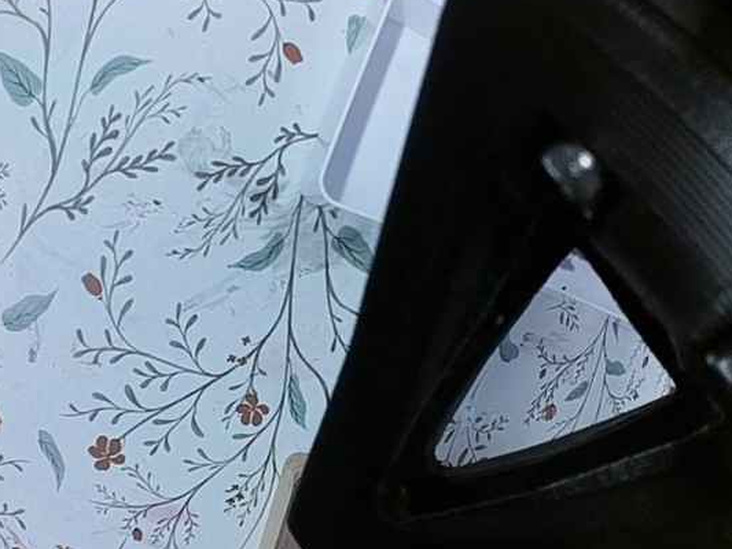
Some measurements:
- distance from camera to the surface at (x=84, y=490): 7 in
- distance from camera to the surface at (x=236, y=255): 8 in
- distance from camera to the surface at (x=91, y=494): 7 in
- distance from camera to the surface at (x=379, y=51): 8 in
